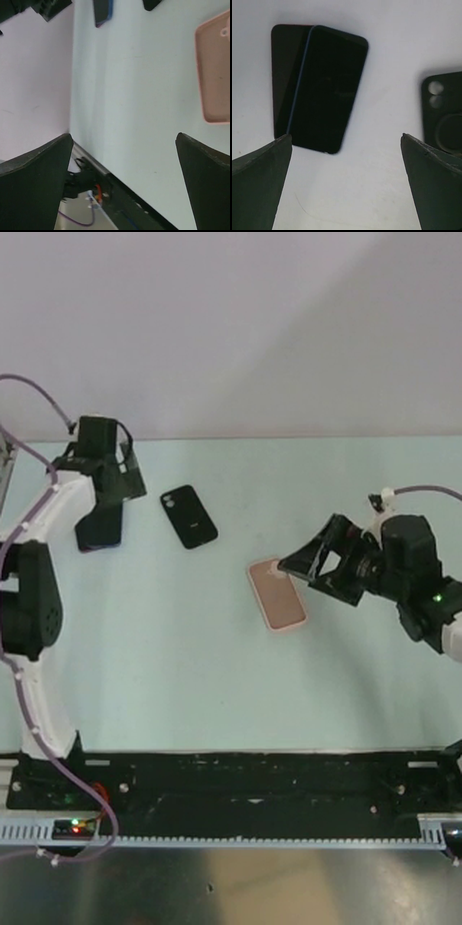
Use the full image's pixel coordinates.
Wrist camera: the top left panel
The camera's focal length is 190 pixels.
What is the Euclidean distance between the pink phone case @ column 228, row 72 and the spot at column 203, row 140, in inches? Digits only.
4.2
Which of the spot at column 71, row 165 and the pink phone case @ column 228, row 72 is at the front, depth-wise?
pink phone case @ column 228, row 72
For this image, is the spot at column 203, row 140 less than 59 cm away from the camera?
yes
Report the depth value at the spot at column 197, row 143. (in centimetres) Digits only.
11.3
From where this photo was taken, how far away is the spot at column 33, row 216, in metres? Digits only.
0.091
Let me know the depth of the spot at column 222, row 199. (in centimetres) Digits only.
7.8
